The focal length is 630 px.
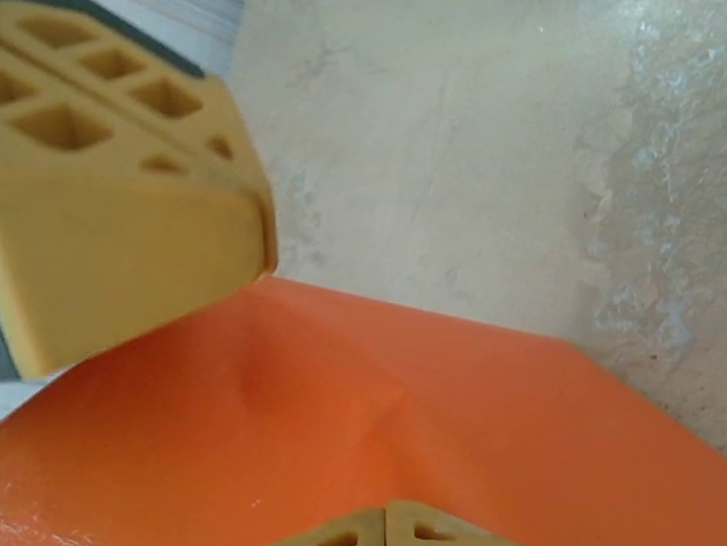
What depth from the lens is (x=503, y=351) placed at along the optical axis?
19.6 cm

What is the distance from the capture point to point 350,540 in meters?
0.080

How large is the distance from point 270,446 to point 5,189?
0.223 feet

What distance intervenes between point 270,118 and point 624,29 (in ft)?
1.139

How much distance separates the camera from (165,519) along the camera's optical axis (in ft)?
0.403

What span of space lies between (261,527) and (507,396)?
0.237ft

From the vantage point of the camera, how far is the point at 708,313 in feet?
0.708

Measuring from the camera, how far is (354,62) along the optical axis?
0.458 m

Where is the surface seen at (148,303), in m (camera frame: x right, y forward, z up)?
(-0.032, 0.094, -0.005)

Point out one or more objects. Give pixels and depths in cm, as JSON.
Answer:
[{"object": "creased paper", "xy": [486, 408], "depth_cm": 14.5}]

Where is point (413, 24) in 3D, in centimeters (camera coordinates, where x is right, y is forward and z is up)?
(3.2, 40.7, 15.8)

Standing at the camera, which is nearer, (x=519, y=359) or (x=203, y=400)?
(x=203, y=400)

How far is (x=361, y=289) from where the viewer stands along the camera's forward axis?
390 millimetres

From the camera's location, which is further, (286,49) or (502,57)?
(286,49)

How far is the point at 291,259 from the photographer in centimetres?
47.2

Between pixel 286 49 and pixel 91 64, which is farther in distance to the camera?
pixel 286 49

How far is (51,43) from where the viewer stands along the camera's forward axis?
113 mm

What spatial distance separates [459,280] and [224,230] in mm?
240
